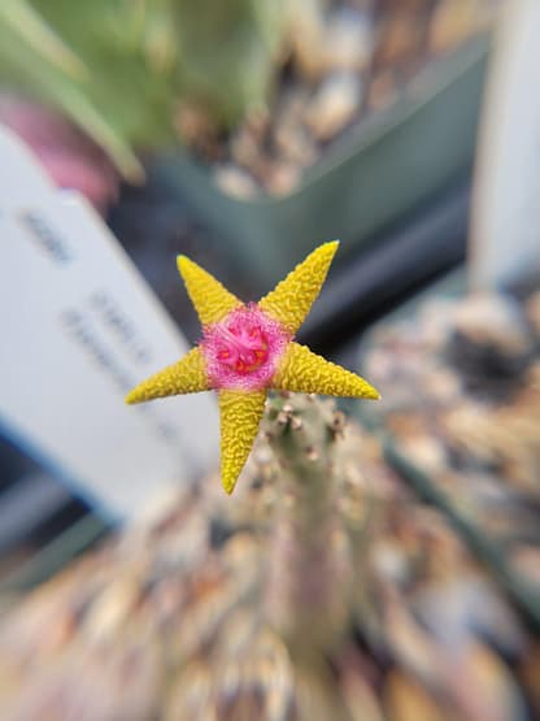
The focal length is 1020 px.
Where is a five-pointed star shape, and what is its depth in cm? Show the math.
Pixel: (251, 354)
Endpoints: (222, 481), (336, 242)
Size in the image = √((336 - 222)² + (481 - 242)²) = 265 px
Physical size ≈ 1.7 cm
Distance = focal length · physical size / size in the image = 1020 · 1.7 / 265 = 6.5 cm
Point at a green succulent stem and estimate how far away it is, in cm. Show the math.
Pixel: (308, 529)
Endpoints: (303, 396), (310, 656)
Size in the image = √((310 - 303)² + (656 - 396)²) = 260 px
Physical size ≈ 2.2 cm
Distance = focal length · physical size / size in the image = 1020 · 2.2 / 260 = 8.6 cm
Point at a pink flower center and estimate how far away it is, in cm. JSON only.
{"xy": [243, 350], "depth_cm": 6.5}
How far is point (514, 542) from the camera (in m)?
0.104
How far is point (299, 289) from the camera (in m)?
0.066
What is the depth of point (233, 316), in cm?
6.7
